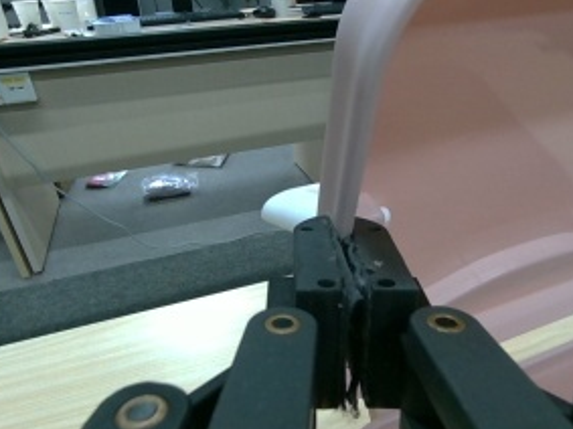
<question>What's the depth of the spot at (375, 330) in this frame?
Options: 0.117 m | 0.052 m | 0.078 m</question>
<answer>0.078 m</answer>
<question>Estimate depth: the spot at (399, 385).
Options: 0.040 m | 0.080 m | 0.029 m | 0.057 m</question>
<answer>0.080 m</answer>
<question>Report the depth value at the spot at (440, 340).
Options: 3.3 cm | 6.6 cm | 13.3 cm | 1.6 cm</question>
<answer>6.6 cm</answer>
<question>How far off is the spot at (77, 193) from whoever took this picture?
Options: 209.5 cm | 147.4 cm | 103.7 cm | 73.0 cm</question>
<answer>209.5 cm</answer>
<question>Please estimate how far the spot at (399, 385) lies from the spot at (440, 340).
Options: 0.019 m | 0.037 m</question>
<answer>0.019 m</answer>
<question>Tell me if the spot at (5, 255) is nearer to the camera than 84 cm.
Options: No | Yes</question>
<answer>No</answer>
